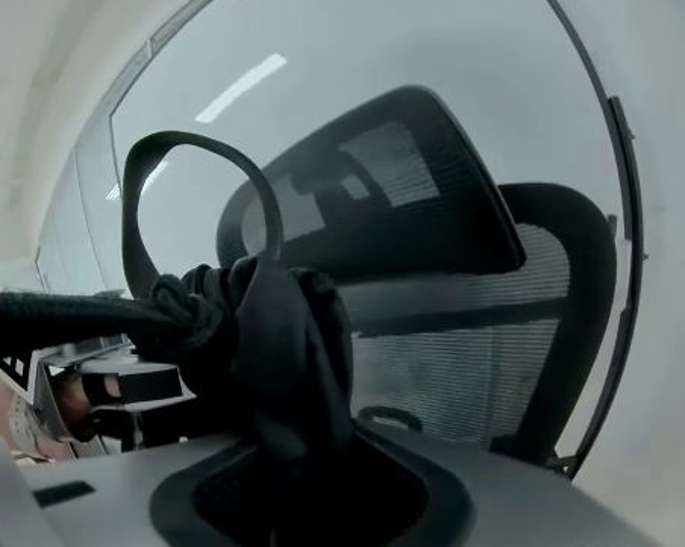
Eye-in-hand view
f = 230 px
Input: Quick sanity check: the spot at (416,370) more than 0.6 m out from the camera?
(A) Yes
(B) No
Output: B
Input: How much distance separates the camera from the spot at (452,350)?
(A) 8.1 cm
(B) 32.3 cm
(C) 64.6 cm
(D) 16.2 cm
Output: B
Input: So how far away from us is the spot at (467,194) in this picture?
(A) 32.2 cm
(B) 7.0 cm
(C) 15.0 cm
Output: C
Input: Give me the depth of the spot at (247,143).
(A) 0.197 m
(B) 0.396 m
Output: B
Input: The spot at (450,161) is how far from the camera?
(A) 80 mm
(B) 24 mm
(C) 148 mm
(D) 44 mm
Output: C
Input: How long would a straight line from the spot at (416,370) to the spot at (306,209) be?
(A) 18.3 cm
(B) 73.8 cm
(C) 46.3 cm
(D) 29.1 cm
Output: D
